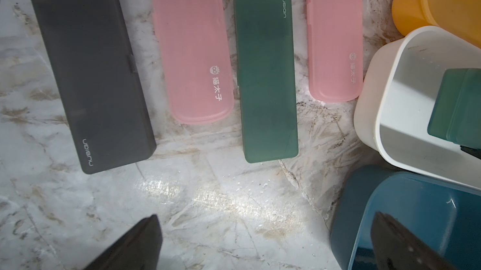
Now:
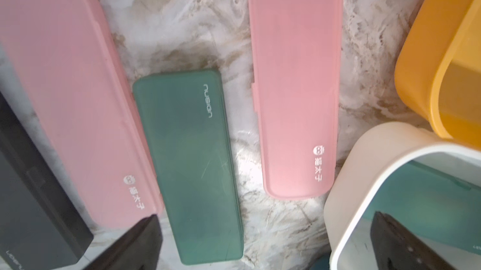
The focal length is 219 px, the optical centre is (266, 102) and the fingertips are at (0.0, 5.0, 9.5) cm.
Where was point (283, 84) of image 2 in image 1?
[329, 4]
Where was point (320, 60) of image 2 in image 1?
out of view
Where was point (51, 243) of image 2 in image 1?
[129, 135]
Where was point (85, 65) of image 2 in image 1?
out of view
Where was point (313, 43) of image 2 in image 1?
out of view
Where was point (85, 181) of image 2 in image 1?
[176, 70]
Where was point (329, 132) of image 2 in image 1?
[358, 43]
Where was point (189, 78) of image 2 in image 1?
out of view
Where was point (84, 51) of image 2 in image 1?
out of view
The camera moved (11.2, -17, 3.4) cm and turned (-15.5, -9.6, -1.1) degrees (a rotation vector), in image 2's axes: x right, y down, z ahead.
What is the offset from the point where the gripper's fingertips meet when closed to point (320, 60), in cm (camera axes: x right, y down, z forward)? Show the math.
Same point in image 1: out of view, so can't triangulate
Depth by eye: about 18.3 cm
Right of the camera: about 4.6 cm
Down from the camera: about -3.3 cm
From the fingertips = (right, down, depth) - fingertips = (4.6, -3.3, 18.3) - (0.0, 5.0, 9.5) = (4.6, -8.3, 8.8) cm
Between the fingers? no
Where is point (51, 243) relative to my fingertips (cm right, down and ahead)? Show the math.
Same point in image 1: (129, 135)
Lens distortion: small
Without the rotation = (129, 135) rotated by (15.5, 9.6, 1.1) degrees = (176, 73)
Disparity in y = 73 - 243 = -170 px
Pixels from centre = 73 - 102 = -29 px
Depth = (focal length * move down - pixels from centre * move ahead) / disparity = (219 * (-17) - (-29) * 3.4) / (-170) = (-3723 - (-98.6)) / (-170) = -3624.4 / (-170) = 21.3 cm
Right of the camera: about -21.0 cm
Down from the camera: about 12.8 cm
From the fingertips = (right, down, depth) - fingertips = (-21.0, 12.8, 21.3) - (0.0, 5.0, 9.5) = (-21.0, 7.8, 11.8) cm
Between the fingers? no
